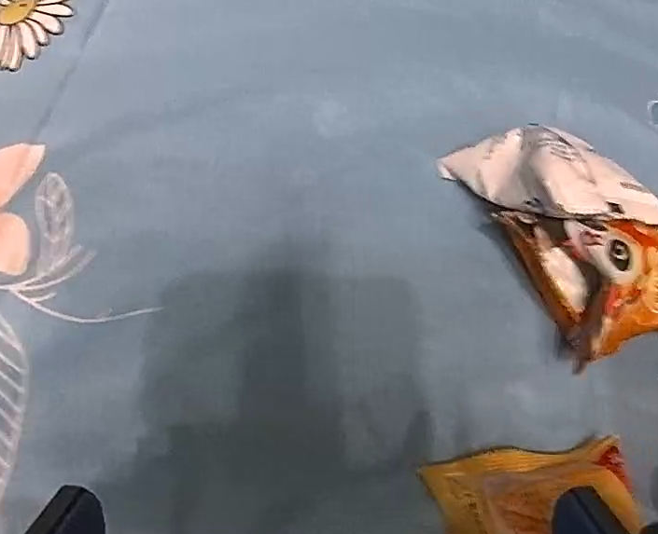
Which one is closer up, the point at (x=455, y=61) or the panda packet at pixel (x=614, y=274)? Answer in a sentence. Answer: Of the point at (x=455, y=61) and the panda packet at pixel (x=614, y=274), nearest the camera position is the panda packet at pixel (x=614, y=274).
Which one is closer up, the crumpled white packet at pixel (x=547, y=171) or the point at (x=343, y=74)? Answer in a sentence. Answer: Of the crumpled white packet at pixel (x=547, y=171) and the point at (x=343, y=74), nearest the camera position is the crumpled white packet at pixel (x=547, y=171).
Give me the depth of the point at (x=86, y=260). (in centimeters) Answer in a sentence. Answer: Seen from the camera, the point at (x=86, y=260) lies at a depth of 18.4 centimeters.
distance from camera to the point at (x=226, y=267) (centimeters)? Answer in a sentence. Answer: From where the picture was taken, the point at (x=226, y=267) is about 19.9 centimeters away.
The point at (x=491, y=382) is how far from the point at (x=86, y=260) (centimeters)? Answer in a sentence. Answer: From the point at (x=86, y=260) to the point at (x=491, y=382) it is 15.3 centimeters.
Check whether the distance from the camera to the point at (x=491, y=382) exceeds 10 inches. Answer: No.
